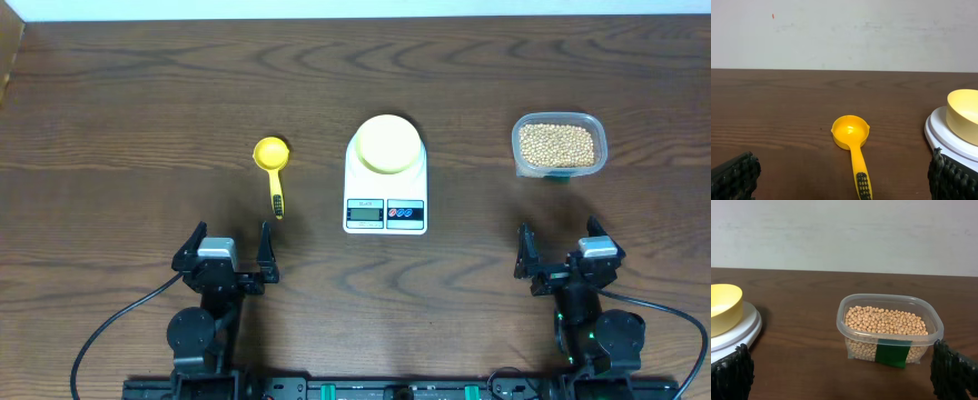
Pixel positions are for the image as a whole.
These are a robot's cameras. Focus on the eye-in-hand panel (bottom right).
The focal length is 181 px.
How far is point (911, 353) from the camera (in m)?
0.27
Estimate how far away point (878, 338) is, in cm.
25.0
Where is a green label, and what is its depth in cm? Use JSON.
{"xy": [892, 354], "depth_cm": 27.1}
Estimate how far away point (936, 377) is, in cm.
9.3
